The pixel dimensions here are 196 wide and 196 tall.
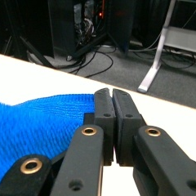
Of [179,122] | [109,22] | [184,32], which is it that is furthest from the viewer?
[109,22]

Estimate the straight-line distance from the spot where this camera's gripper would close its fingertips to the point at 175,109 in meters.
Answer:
0.254

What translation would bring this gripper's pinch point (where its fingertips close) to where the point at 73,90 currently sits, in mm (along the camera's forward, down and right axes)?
(254, -23, -57)

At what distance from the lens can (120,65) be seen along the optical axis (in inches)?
64.29

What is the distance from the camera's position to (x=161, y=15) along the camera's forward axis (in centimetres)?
164.0

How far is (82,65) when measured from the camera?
162.6cm

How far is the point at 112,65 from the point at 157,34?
1.845ft

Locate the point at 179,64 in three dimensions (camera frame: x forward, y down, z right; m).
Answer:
(1.673, -0.319, 0.764)

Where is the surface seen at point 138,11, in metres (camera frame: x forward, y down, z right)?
(1.744, -0.857, 0.397)

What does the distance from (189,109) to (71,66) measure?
1365 mm

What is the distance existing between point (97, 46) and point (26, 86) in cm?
162.4

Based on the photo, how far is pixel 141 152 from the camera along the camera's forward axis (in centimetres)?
6.8

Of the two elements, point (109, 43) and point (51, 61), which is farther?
point (109, 43)

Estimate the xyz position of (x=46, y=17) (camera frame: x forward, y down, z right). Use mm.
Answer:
(1442, -659, -425)

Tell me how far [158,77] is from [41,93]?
1304 mm

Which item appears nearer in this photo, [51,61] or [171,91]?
[171,91]

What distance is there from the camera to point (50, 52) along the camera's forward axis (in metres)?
1.636

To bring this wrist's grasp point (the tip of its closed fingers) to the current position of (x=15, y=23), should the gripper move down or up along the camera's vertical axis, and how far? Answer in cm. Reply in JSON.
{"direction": "up", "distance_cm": 56.1}

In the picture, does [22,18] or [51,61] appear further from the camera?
[51,61]

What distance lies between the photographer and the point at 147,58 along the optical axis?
68.68 inches

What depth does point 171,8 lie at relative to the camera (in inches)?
48.30

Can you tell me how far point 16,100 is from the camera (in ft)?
1.122

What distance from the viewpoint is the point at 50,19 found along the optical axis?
4.736 feet

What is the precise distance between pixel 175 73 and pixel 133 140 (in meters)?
1.637

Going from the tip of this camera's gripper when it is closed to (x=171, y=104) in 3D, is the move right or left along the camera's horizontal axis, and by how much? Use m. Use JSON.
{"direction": "right", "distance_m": 0.132}

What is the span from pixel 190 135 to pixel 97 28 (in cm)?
175.7

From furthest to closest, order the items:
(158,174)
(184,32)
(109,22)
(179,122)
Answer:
(109,22) > (184,32) > (179,122) > (158,174)
